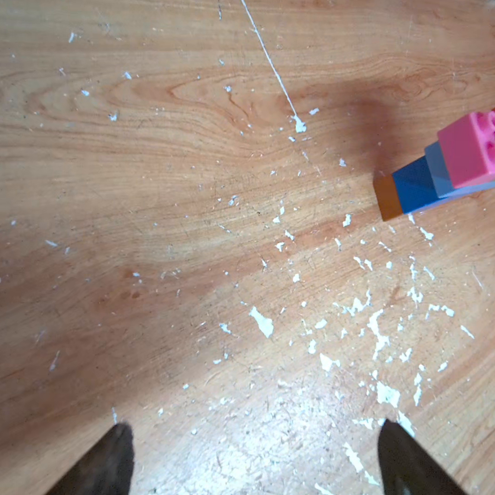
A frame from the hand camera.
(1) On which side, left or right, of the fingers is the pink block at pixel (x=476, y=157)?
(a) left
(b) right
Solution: b
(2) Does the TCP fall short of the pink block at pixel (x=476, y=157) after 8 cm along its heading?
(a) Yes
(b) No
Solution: a
